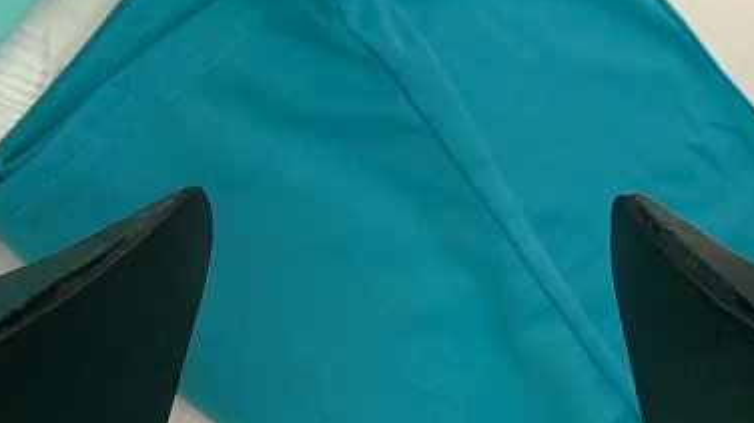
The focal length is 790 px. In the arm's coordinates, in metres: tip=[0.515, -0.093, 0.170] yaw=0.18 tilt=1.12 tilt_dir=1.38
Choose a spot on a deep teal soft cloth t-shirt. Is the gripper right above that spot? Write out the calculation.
Deep teal soft cloth t-shirt: pixel (392, 45)
Where the gripper would land: (167, 200)
Error right in the picture ≈ 0.078 m
Error up in the picture ≈ 0.061 m
Picture right, in the arm's axes = (cos(yaw), sin(yaw)) = (cos(0.18), sin(0.18)) = (0.984, 0.179)
Picture up, in the arm's axes = (-sin(yaw), cos(yaw)) = (-0.179, 0.984)
Move = error right × picture right + error up × picture up = 0.078 × (0.984, 0.179) + 0.061 × (-0.179, 0.984) = (0.066, 0.074) m
Goal = tip + move = (0.515, -0.093) + (0.066, 0.074) = (0.581, -0.019) m
Distance to move = √(0.066² + 0.074²) = 0.099 m
Lined up (within 0.02 m)? 0.099 ≥ 0.02, so no
